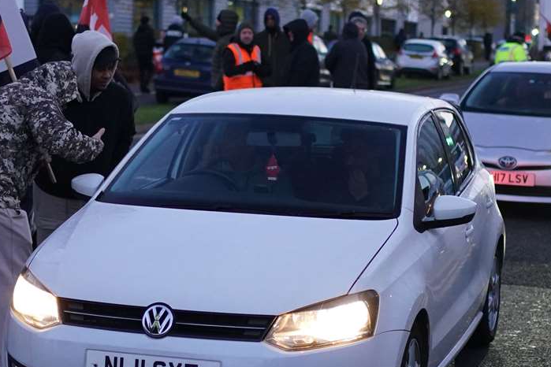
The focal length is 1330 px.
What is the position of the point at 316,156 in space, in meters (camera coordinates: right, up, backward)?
(0.19, 0.13, -6.39)

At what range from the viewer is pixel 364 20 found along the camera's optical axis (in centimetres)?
1607

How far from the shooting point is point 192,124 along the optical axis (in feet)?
21.9

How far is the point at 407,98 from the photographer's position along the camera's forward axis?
7178mm

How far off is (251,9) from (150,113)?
118 ft

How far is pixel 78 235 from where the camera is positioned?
574 cm

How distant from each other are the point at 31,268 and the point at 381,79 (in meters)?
36.6

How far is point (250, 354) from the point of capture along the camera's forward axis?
4.93 m

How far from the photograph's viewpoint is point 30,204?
8.12 metres

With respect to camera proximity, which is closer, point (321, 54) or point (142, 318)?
point (142, 318)

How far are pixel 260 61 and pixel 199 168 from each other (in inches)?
305

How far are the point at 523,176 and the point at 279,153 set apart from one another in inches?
275

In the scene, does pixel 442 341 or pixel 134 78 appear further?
pixel 134 78

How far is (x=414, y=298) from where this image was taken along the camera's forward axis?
550cm

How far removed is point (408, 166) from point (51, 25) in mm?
2147

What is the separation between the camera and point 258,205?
19.8 ft

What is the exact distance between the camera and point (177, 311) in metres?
4.98

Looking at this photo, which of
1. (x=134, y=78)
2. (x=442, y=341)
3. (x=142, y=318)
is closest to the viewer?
(x=142, y=318)

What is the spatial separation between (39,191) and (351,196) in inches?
78.3

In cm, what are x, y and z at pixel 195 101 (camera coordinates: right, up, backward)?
(-42, 43, -699)

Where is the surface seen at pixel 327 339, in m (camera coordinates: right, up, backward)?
(0.20, -0.59, -5.07)

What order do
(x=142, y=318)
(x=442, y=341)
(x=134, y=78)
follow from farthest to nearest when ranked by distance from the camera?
(x=134, y=78) → (x=442, y=341) → (x=142, y=318)

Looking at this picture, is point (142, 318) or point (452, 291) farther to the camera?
point (452, 291)
